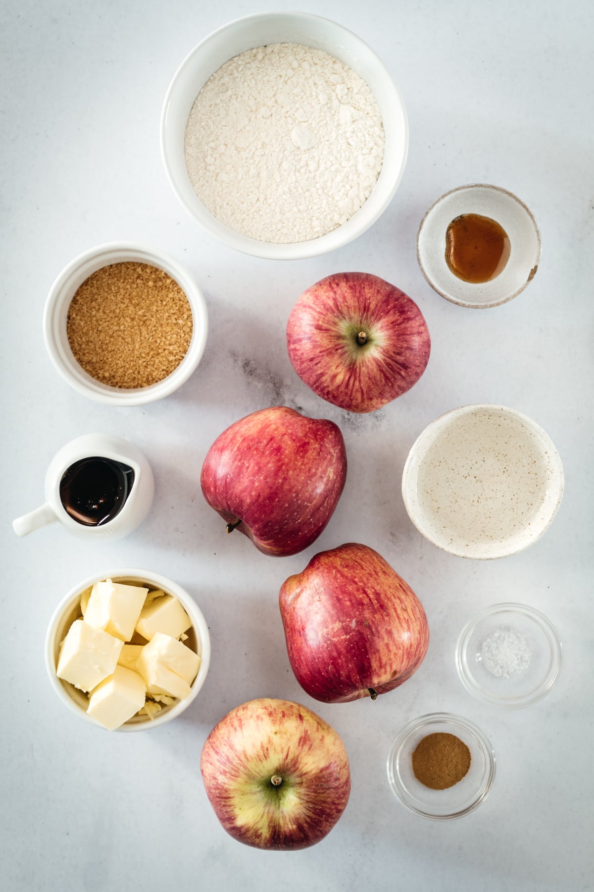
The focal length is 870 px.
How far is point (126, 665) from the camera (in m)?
0.488
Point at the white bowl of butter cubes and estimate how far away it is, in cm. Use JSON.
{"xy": [127, 649], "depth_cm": 48.8}
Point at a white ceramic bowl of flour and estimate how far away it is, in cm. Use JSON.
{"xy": [263, 37], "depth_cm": 49.9}
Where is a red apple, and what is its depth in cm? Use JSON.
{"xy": [351, 626], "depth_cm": 46.2}
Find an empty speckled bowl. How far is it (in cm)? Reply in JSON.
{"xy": [483, 481], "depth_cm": 52.3}
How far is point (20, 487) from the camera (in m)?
0.535
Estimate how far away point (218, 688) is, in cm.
53.1
